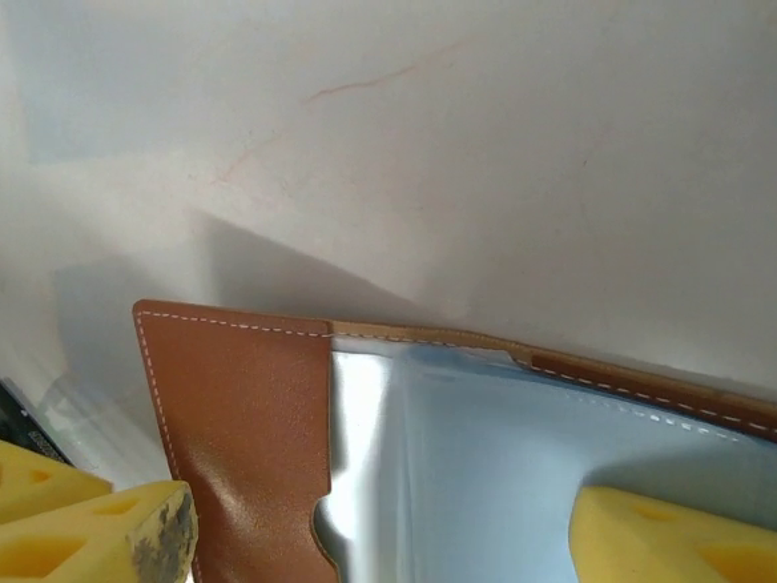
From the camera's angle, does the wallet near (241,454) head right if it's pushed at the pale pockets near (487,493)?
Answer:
Yes.
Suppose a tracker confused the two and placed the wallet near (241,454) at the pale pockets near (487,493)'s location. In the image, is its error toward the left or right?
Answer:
Right.
